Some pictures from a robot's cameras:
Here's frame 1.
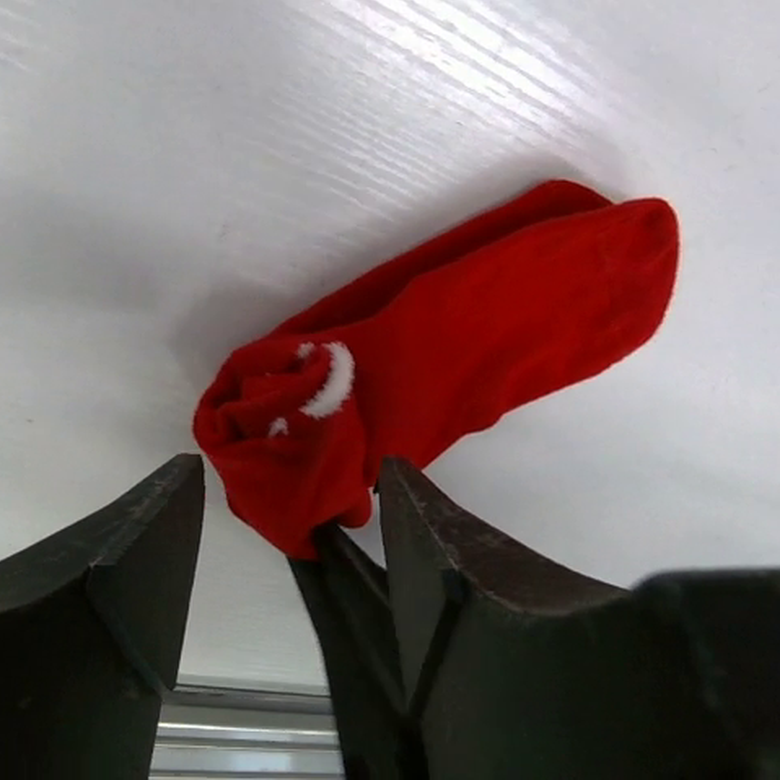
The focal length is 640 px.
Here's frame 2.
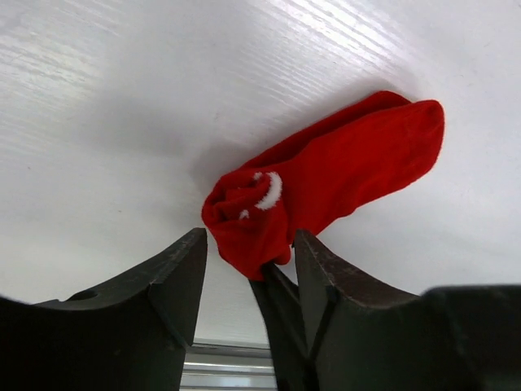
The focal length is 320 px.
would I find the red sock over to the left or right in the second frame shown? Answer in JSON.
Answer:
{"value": "right"}
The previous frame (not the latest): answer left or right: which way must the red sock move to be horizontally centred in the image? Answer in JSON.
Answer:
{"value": "left"}
